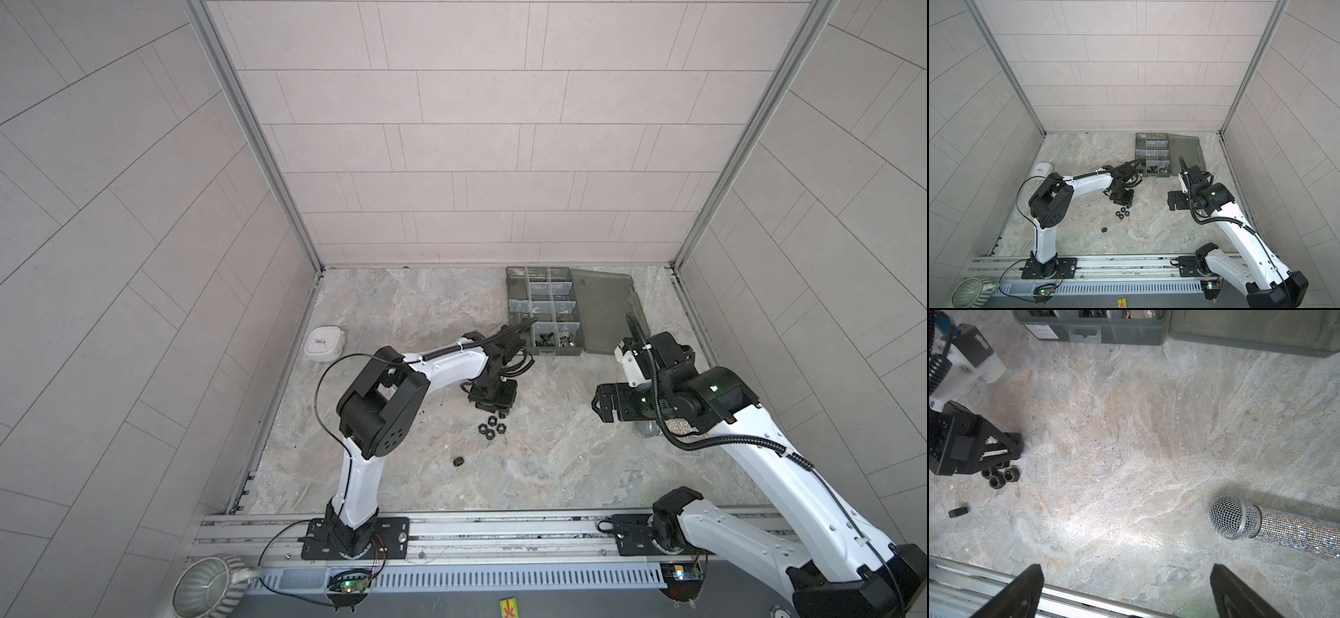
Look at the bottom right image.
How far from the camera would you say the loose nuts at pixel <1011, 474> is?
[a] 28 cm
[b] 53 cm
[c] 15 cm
a
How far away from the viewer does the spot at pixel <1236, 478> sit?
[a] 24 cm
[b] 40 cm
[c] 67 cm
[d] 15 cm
a
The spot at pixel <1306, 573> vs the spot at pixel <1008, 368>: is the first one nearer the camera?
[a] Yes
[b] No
a
